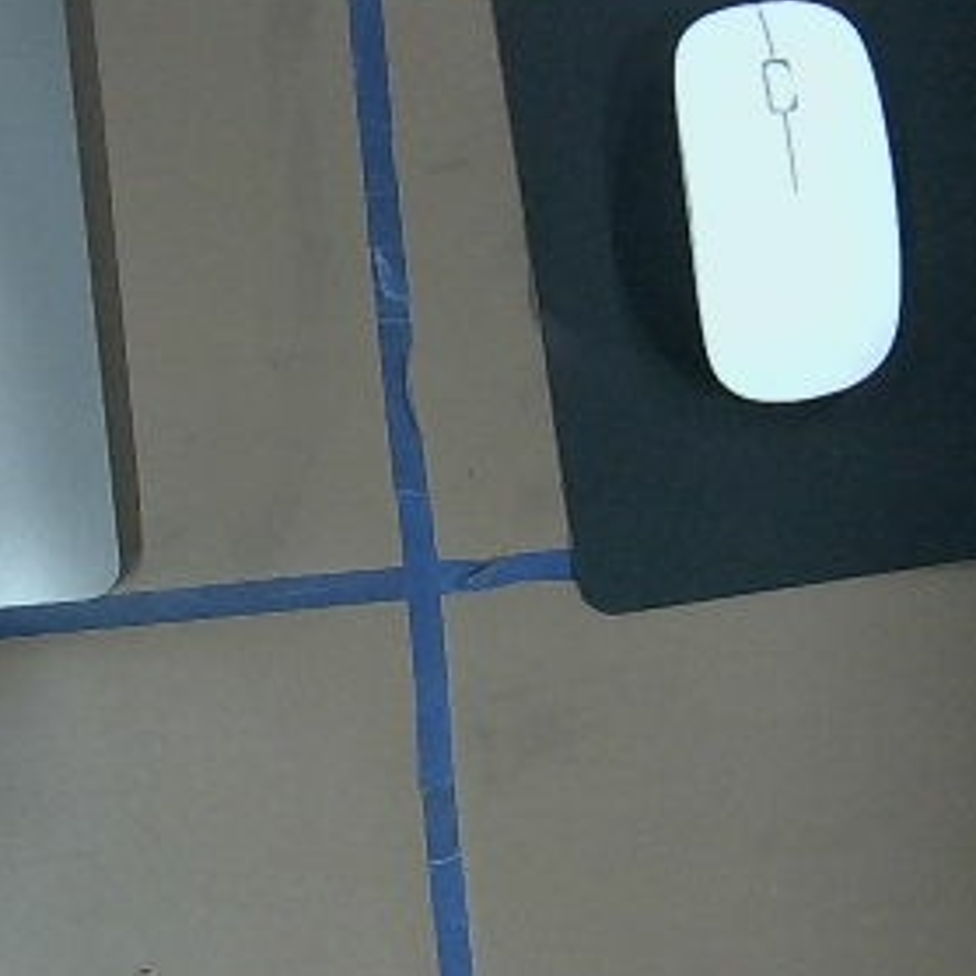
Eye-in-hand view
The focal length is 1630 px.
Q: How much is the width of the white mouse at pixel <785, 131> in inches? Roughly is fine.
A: 2
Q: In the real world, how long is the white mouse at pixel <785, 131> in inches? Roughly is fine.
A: 4
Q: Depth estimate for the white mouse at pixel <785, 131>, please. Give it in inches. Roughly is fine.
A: 18
